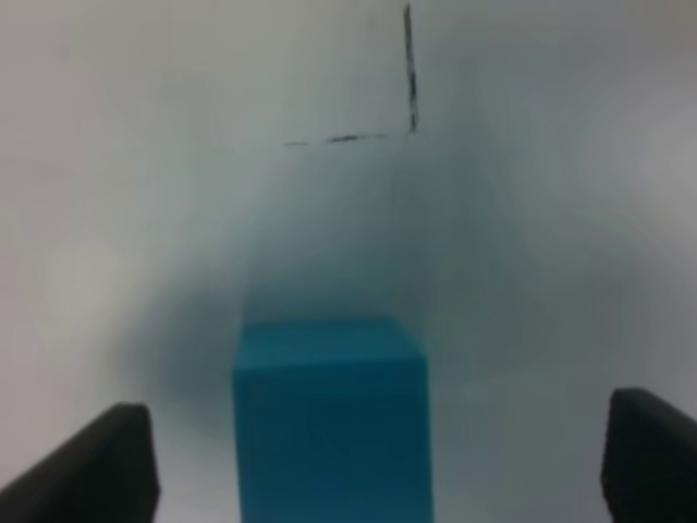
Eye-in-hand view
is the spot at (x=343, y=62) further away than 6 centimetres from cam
Yes
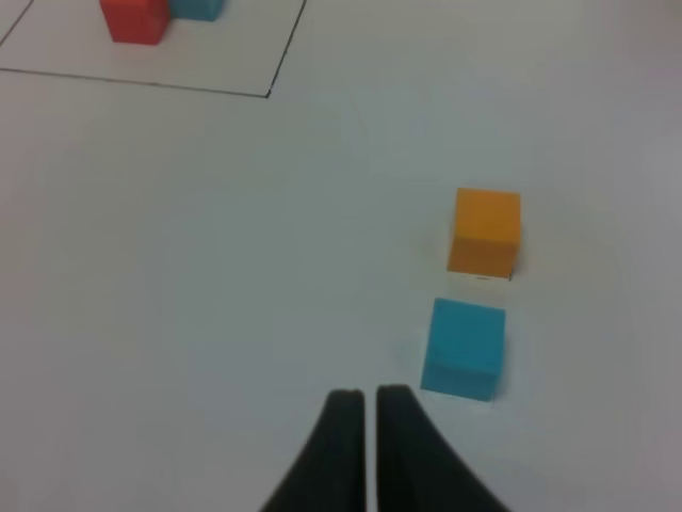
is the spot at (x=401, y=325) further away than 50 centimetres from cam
No
